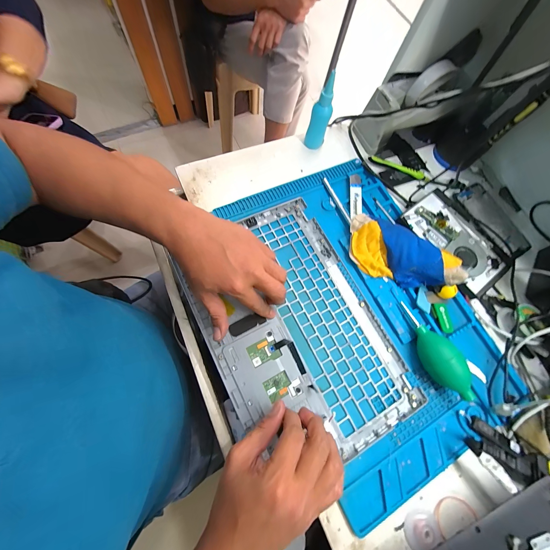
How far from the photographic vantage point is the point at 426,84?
406 millimetres

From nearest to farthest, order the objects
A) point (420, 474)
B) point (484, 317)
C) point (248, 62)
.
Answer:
1. point (420, 474)
2. point (484, 317)
3. point (248, 62)

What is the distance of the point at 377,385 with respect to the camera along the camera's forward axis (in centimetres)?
33.7

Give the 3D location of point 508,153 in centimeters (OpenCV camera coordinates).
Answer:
(44.8, -23.3, 45.8)

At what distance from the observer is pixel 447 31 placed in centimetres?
38.3

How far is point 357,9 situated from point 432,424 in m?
2.828

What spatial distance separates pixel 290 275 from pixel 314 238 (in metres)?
0.078

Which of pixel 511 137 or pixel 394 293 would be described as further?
pixel 511 137

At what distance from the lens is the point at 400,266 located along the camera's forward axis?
0.368 meters

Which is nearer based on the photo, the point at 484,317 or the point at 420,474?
the point at 420,474

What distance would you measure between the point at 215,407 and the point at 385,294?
0.987 ft

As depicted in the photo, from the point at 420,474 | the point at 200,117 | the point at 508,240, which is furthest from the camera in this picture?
the point at 200,117

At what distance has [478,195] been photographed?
46.2 cm

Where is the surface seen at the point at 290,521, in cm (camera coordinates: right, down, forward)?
(1.3, 21.0, 20.4)

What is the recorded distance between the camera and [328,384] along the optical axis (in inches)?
13.00

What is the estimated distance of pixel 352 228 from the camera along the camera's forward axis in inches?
15.38

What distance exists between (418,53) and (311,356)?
522 millimetres

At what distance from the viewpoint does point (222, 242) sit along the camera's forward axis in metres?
0.263

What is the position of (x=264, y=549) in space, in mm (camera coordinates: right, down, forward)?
(-9, 240, 209)

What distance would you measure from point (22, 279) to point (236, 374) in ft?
0.819

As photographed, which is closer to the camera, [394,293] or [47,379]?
[47,379]

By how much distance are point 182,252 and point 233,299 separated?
11.0cm

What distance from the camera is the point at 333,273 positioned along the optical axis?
38.3cm
